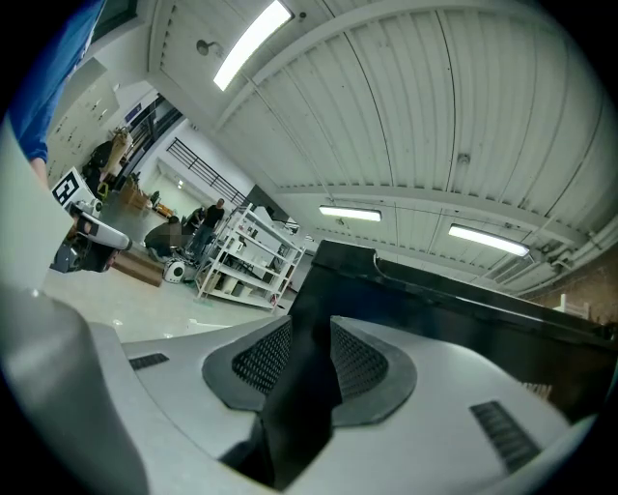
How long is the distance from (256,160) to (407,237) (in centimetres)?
364.1

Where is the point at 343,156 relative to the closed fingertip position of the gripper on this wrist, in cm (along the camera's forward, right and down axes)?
(172.8, 44.1, -132.3)

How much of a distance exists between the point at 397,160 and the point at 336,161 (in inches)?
34.40

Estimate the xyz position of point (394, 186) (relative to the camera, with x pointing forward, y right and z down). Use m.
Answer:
(1.854, 1.183, -0.872)

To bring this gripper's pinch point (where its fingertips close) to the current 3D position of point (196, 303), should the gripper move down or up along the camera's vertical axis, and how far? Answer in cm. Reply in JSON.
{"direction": "down", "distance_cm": 91.5}

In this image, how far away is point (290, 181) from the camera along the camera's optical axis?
301.5cm

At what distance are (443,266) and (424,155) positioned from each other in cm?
276.5

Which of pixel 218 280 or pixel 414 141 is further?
pixel 218 280

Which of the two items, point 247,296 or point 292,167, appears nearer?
point 292,167

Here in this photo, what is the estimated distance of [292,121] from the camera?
1.612 metres

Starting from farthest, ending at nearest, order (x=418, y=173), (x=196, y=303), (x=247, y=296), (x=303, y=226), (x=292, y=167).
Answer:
(x=303, y=226), (x=247, y=296), (x=292, y=167), (x=196, y=303), (x=418, y=173)

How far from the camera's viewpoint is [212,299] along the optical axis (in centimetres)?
253.6

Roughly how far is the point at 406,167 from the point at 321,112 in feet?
4.013

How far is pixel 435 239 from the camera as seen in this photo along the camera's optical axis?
7.587 ft

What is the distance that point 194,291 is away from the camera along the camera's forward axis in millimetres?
2312

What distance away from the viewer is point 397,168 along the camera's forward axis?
1.583 meters

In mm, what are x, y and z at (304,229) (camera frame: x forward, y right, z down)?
(4562, -243, -534)

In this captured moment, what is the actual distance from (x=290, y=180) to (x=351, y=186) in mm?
1387

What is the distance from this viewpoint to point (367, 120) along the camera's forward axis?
3.985 feet

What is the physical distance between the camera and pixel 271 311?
3.796 m

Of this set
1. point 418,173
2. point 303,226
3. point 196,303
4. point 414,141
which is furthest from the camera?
point 303,226

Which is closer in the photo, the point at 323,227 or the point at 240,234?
the point at 240,234

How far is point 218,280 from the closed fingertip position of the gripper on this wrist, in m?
3.200

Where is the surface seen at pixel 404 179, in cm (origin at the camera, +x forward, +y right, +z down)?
(166.1, 122.6, -89.9)

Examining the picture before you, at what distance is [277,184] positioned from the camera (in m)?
3.377

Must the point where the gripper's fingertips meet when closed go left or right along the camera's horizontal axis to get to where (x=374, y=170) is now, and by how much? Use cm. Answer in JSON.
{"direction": "right", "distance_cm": 86.5}

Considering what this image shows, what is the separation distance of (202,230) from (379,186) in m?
4.397
